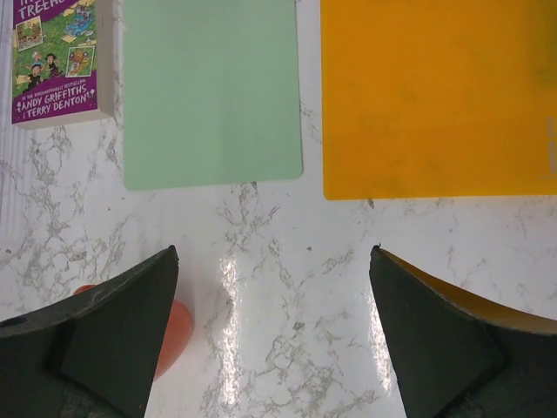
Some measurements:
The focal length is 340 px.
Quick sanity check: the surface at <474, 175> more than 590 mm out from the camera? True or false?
False.

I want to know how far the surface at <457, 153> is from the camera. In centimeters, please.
About 34.1 cm.

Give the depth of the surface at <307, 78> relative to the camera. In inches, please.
About 14.9 in.

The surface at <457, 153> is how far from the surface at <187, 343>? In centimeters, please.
About 34.4 cm.

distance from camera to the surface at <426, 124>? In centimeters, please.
About 35.0 cm.

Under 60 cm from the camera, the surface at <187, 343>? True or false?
True.

